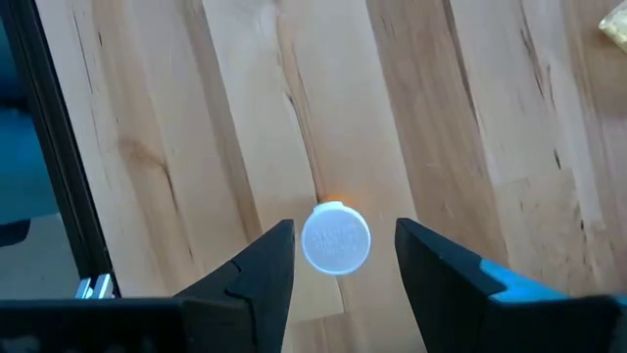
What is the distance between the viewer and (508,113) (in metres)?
0.174

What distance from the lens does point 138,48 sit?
0.591 feet

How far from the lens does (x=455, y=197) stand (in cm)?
17.9

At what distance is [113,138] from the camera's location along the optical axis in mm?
185

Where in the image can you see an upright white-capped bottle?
[335, 238]

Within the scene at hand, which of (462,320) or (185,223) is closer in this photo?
(462,320)

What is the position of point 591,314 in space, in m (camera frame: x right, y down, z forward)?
(0.034, 0.017, 0.039)

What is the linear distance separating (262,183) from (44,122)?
134 mm

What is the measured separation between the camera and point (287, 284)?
0.295 ft

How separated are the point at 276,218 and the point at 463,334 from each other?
13.0 cm

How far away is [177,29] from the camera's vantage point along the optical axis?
0.178m

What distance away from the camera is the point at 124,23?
0.179 metres

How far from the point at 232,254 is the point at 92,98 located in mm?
122

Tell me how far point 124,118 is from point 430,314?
18.8 cm

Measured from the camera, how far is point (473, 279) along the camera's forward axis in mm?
65

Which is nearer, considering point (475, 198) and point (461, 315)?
point (461, 315)

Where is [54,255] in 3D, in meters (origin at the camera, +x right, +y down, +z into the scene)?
(-0.538, 0.158, 0.635)
